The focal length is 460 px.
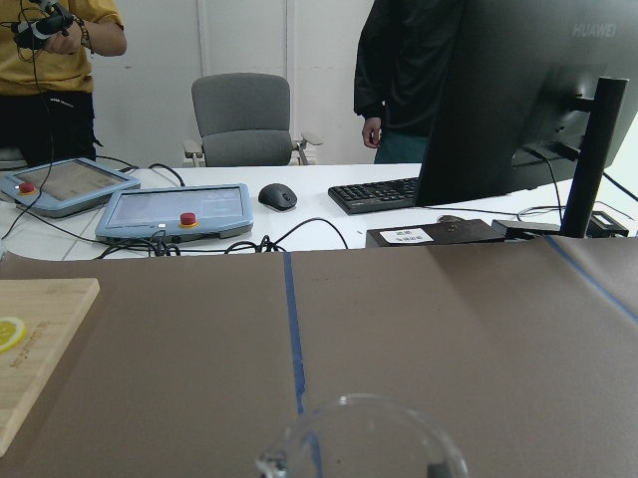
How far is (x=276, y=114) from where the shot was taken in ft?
6.919

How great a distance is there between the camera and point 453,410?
0.410 metres

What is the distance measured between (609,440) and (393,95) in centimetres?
137.0

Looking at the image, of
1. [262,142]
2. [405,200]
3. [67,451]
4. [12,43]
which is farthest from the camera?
[262,142]

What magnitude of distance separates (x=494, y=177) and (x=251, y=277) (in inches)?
17.36

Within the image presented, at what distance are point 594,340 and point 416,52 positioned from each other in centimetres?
120.6

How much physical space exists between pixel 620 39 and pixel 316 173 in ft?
2.411

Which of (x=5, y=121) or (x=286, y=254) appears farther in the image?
(x=5, y=121)

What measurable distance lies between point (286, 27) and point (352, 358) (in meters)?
2.151

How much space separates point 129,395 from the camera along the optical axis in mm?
415

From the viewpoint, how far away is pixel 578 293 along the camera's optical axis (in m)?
0.584

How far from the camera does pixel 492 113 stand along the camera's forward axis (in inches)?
26.98

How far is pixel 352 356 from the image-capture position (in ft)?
1.543

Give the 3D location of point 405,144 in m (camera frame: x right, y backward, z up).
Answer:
(0.295, -1.600, 0.322)

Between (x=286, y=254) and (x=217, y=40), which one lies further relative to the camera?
(x=217, y=40)

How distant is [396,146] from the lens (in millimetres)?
1623

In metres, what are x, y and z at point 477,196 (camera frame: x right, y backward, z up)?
(0.262, -0.770, 0.068)

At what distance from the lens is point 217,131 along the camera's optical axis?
2.061 metres

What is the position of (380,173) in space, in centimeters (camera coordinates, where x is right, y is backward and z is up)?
(16.6, -127.0, 17.6)

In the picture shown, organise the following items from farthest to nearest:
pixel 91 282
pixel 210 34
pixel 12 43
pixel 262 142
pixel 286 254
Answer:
pixel 210 34
pixel 262 142
pixel 12 43
pixel 286 254
pixel 91 282

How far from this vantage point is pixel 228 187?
1066 mm

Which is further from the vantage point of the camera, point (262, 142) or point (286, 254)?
point (262, 142)

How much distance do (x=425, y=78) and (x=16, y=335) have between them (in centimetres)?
135.4
